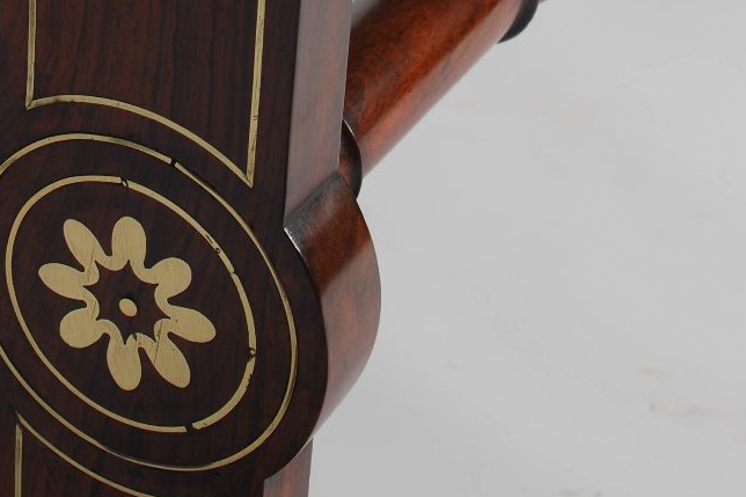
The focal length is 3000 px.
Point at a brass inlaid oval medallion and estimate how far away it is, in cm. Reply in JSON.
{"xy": [132, 302], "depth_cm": 78.4}
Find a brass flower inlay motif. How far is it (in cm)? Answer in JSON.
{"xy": [130, 307], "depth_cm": 78.4}
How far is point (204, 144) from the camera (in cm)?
75.8
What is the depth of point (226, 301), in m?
0.767
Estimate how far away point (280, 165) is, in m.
0.748
